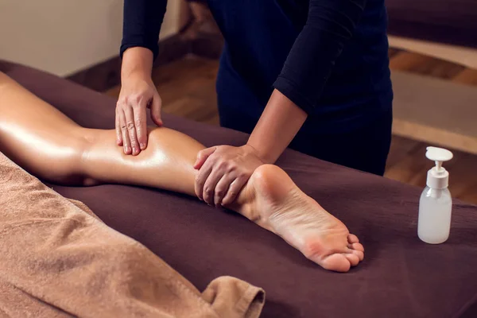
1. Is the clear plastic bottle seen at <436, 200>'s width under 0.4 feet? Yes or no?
yes
